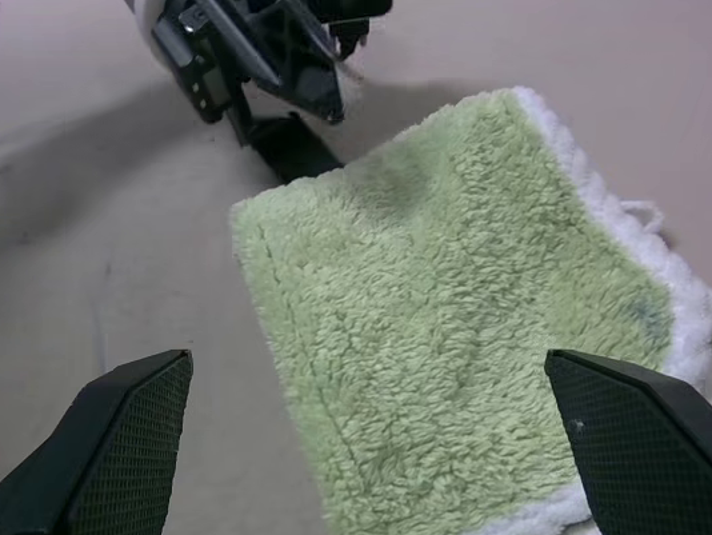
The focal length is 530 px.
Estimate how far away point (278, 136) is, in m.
0.246
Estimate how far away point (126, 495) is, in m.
0.069
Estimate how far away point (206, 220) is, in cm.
24.1
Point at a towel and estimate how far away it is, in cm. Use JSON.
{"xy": [418, 275], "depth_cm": 17.3}
